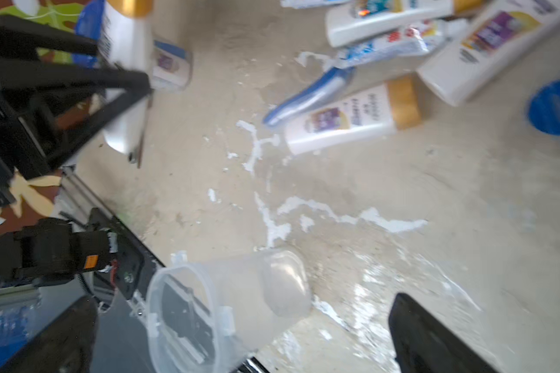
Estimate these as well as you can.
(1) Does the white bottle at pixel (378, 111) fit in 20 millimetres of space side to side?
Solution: No
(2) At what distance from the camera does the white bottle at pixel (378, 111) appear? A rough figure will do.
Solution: 0.25 metres
